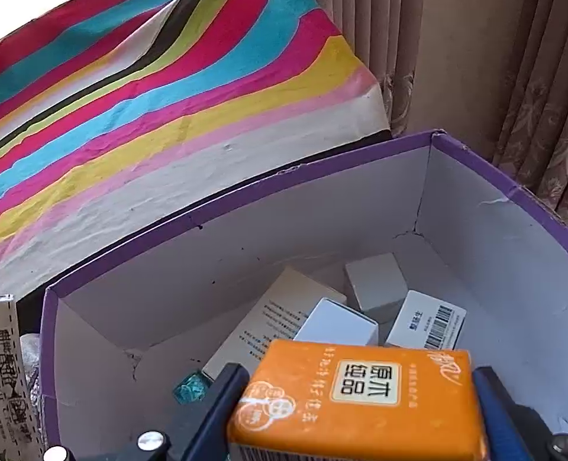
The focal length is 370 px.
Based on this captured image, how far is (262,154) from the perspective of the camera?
26.0 centimetres

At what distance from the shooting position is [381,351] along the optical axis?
0.112 m

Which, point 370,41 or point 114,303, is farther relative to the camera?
point 370,41

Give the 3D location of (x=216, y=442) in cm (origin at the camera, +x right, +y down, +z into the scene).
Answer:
(-2.0, 5.4, 8.3)

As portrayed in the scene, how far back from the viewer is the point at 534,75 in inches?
25.00

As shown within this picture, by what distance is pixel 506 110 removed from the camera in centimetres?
83.2

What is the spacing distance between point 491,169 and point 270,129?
6.63 inches

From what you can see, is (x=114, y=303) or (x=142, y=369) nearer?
(x=114, y=303)

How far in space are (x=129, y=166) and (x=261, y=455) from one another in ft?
0.841

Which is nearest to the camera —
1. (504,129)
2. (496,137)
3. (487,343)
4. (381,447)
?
(381,447)

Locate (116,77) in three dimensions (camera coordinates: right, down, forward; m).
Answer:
(-0.254, -0.226, 0.461)

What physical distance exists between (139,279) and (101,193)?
0.282 ft

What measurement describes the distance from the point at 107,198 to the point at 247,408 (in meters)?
0.219

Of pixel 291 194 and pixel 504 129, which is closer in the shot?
pixel 291 194

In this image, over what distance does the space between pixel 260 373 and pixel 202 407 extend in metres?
0.026

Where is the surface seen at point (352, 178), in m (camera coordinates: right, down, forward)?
(0.046, -0.036, 0.247)

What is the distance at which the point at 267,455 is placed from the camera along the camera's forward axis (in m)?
0.084

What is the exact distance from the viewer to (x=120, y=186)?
26.4 centimetres

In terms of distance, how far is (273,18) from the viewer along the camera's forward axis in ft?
1.151

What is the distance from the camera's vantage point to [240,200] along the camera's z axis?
22.6cm

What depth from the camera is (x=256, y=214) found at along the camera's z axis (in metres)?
0.238

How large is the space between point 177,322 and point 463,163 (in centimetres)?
24.8

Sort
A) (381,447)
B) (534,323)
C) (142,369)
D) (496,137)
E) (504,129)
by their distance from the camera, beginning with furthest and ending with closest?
1. (496,137)
2. (504,129)
3. (142,369)
4. (534,323)
5. (381,447)
